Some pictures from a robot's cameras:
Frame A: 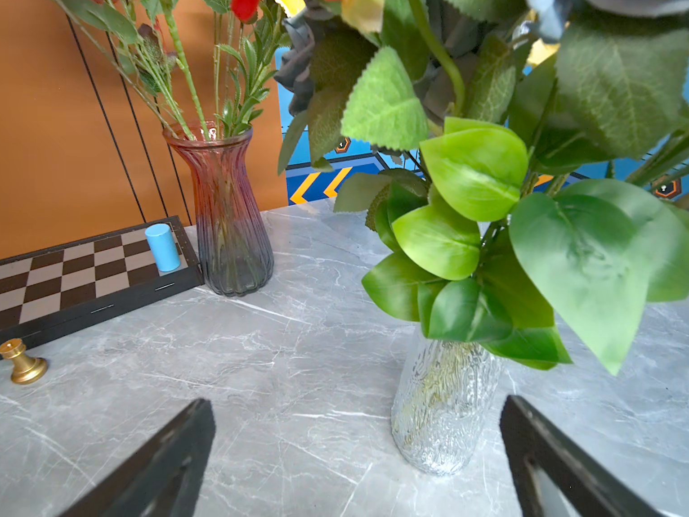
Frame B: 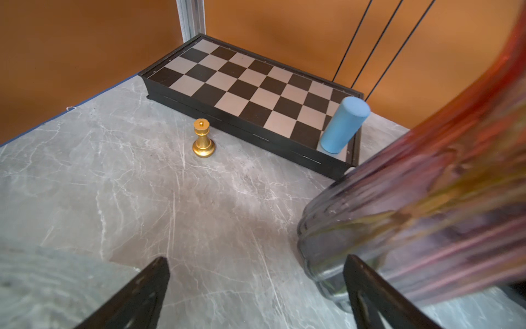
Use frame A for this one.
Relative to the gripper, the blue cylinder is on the left.
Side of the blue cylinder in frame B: right.
